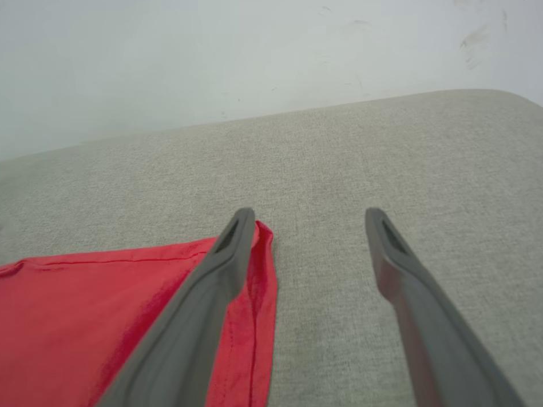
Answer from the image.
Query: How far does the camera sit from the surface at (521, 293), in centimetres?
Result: 14.1 centimetres
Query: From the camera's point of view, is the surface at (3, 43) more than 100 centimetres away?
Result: nope
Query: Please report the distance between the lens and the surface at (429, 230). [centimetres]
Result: 18.3 centimetres
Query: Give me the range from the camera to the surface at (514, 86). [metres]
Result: 0.480 metres
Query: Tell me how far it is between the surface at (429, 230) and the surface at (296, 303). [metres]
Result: 0.105 metres
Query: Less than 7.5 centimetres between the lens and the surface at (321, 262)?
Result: nope
